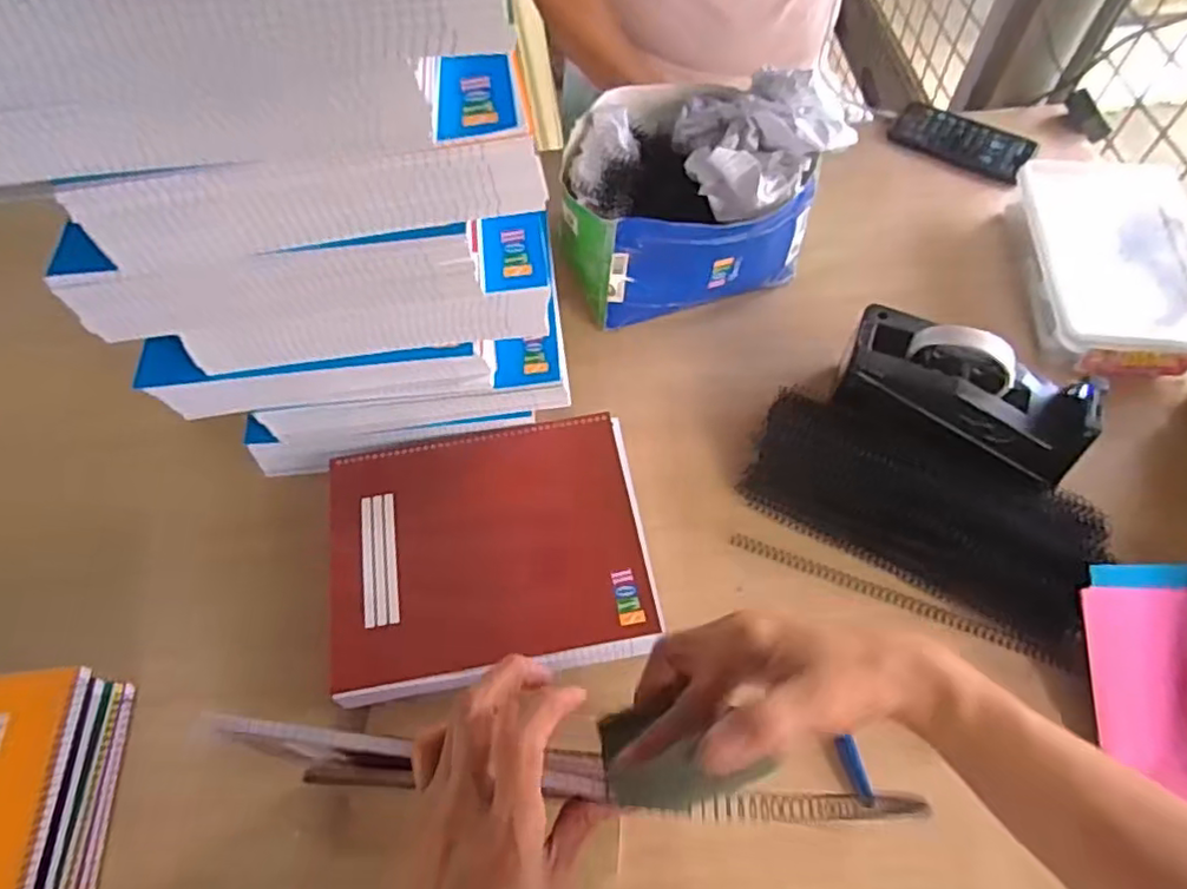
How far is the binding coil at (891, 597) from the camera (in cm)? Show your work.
Edges: (734, 534), (1080, 657)
True size ≈ 29.2 cm
Apparent size = √((1080 - 734)² + (657 - 534)²) = 367 px
Focal length ≈ 730 px
Depth = focal length × true size / apparent size = 730 × 29.2 / 367 = 58.1 cm
